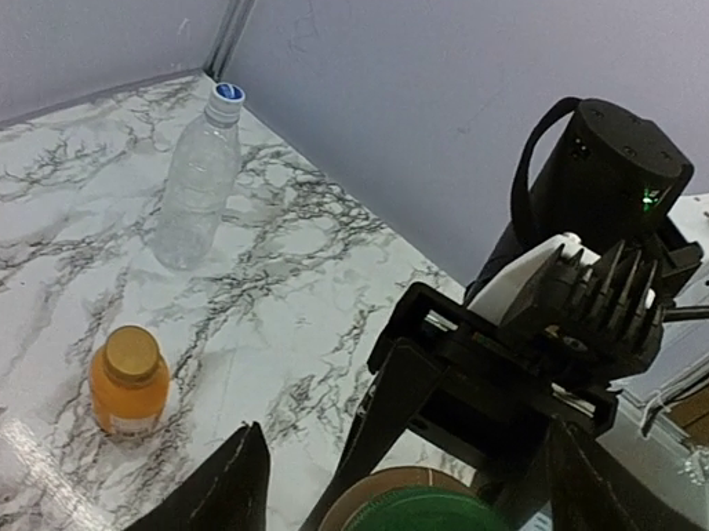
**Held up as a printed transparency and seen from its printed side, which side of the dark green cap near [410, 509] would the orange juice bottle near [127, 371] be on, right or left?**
Left.

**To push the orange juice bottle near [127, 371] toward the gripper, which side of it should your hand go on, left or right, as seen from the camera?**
Left.

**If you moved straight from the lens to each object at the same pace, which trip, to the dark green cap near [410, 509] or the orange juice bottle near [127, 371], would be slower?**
The orange juice bottle.

